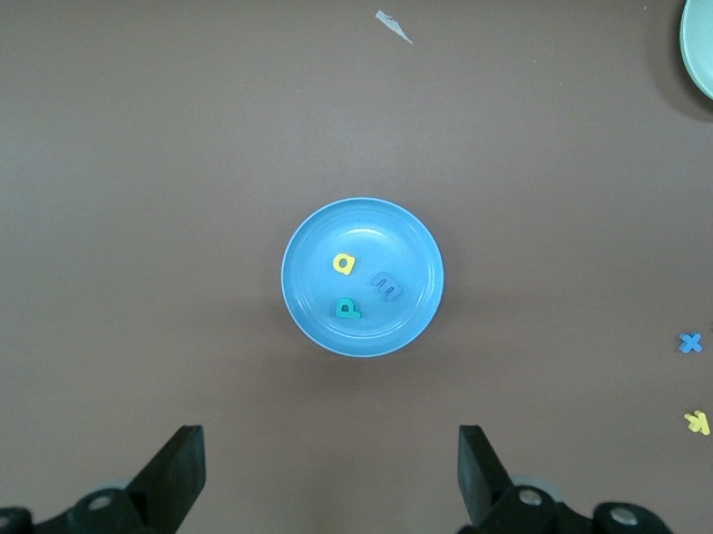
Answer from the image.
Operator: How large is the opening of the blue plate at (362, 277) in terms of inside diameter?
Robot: Approximately 186 millimetres.
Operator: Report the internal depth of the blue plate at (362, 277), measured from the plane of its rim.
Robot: Approximately 18 millimetres.
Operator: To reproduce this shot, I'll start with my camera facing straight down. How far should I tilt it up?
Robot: Approximately 7°.
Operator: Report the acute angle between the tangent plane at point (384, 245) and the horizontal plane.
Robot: Approximately 2°.
